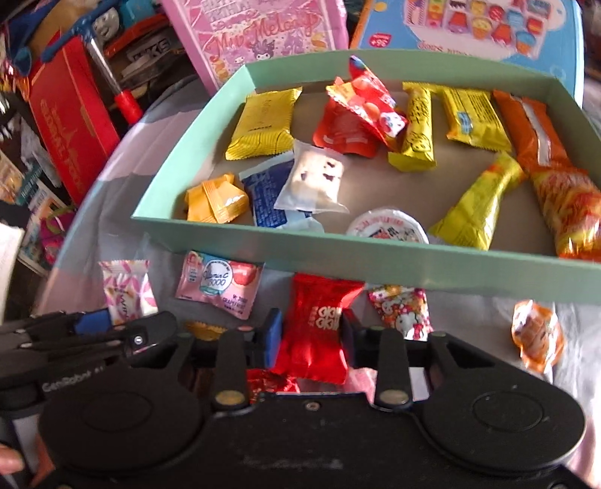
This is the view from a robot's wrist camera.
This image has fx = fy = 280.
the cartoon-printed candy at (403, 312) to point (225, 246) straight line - 12.5 centimetres
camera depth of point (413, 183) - 21.1 centimetres
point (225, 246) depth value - 18.7 centimetres
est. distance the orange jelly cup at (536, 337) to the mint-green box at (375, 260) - 11.5 centimetres
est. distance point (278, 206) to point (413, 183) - 11.0 centimetres
